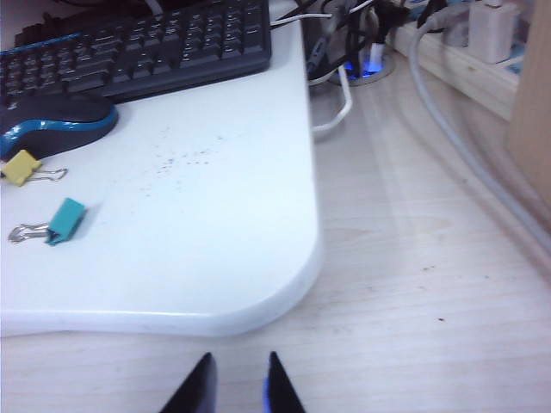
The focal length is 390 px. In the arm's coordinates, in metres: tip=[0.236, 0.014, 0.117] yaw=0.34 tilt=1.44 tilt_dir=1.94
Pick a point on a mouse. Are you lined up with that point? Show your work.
Mouse: pixel (54, 123)
Where the gripper would land, going straight down: below the picture
Error right in the picture ≈ -0.172 m
Error up in the picture ≈ 0.213 m
Picture right, in the arm's axes = (cos(yaw), sin(yaw)) = (cos(0.34), sin(0.34)) = (0.943, 0.333)
Picture up, in the arm's axes = (-sin(yaw), cos(yaw)) = (-0.333, 0.943)
Move = error right × picture right + error up × picture up = -0.172 × (0.943, 0.333) + 0.213 × (-0.333, 0.943) = (-0.233, 0.144) m
Target = tip + move = (0.236, 0.014) + (-0.233, 0.144) = (0.003, 0.158) m
Length of the move = √((-0.233)² + 0.144²) = 0.274 m
Lined up (within 0.02 m)? 0.274 ≥ 0.02, so no
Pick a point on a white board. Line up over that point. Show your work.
White board: pixel (215, 258)
Where the gripper would land, going straight down: below the picture
Error right in the picture ≈ -0.037 m
Error up in the picture ≈ 0.086 m
Picture right, in the arm's axes = (cos(yaw), sin(yaw)) = (cos(0.34), sin(0.34)) = (0.943, 0.333)
Picture up, in the arm's axes = (-sin(yaw), cos(yaw)) = (-0.333, 0.943)
Move = error right × picture right + error up × picture up = -0.037 × (0.943, 0.333) + 0.086 × (-0.333, 0.943) = (-0.064, 0.069) m
Target = tip + move = (0.236, 0.014) + (-0.064, 0.069) = (0.172, 0.083) m
Length of the move = √((-0.064)² + 0.069²) = 0.094 m
Lined up already (within 0.02 m)? 0.094 ≥ 0.02, so no
